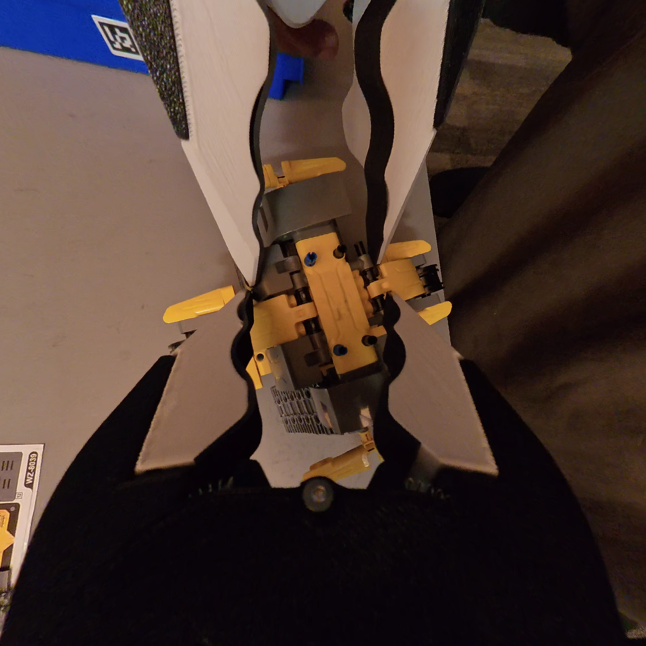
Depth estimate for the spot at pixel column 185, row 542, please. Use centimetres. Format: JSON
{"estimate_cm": 4.6}
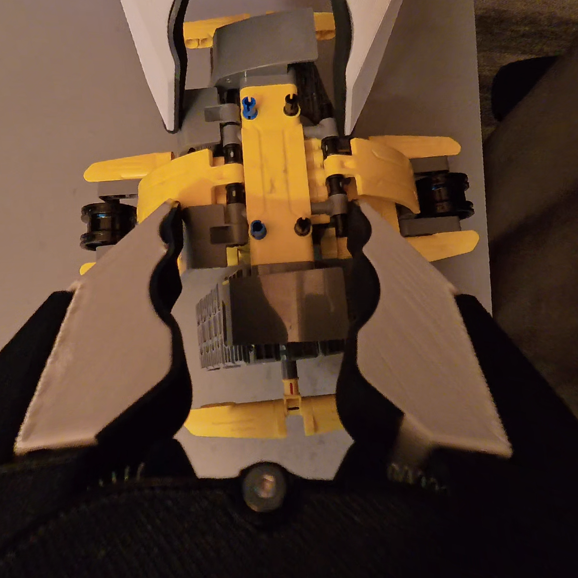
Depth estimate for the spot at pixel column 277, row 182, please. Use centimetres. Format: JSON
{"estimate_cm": 14.1}
